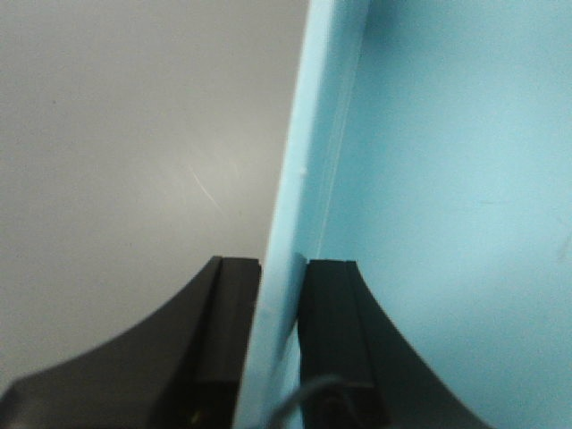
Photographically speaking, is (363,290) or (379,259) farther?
(379,259)

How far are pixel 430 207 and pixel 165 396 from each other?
164 mm

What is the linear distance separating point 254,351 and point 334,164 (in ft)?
0.432

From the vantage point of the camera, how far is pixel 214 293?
0.099 meters

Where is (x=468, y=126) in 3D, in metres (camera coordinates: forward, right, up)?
(0.197, 0.086, 0.030)

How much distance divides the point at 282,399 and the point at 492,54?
167 mm

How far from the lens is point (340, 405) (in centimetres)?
7.4

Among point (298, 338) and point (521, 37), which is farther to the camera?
point (521, 37)

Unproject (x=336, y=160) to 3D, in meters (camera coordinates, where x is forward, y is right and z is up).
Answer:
(0.206, 0.029, 0.016)

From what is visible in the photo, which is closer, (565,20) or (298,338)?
(298,338)

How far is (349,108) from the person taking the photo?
8.12 inches

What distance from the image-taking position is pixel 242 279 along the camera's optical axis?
0.104m

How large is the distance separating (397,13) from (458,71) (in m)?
0.038

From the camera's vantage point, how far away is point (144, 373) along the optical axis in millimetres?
67

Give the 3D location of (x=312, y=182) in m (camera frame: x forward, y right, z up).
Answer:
(0.134, 0.011, 0.004)

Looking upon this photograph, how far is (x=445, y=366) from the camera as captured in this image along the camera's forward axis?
211mm

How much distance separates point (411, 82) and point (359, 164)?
44mm

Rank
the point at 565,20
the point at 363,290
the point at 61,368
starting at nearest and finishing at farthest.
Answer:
the point at 61,368, the point at 363,290, the point at 565,20

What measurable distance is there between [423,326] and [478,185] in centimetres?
7.2

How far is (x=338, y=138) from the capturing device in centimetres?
20.0

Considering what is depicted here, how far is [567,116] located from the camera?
196 millimetres

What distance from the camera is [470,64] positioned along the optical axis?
0.643 ft

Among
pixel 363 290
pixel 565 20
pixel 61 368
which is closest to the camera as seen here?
pixel 61 368
